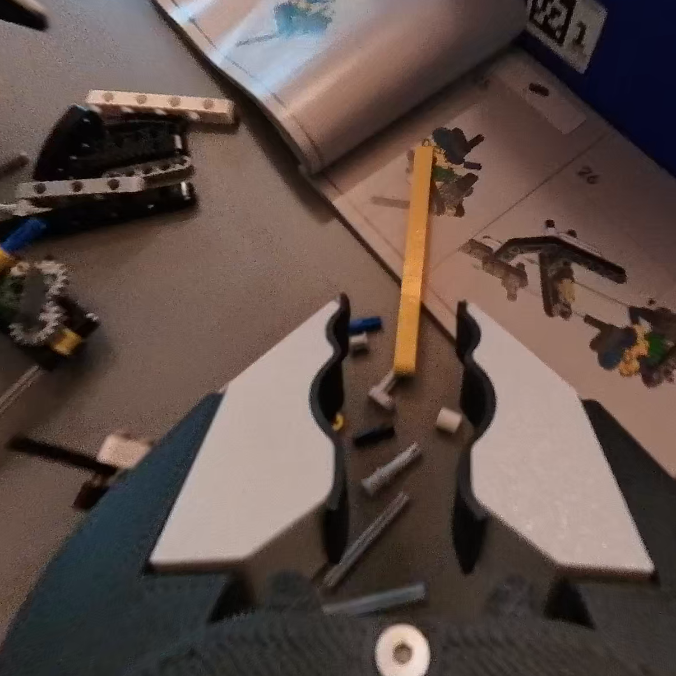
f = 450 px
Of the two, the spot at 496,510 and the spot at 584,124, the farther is the spot at 584,124.
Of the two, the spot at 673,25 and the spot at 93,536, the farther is the spot at 673,25.
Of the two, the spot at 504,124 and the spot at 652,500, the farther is the spot at 504,124.
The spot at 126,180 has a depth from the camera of 21.7 centimetres.
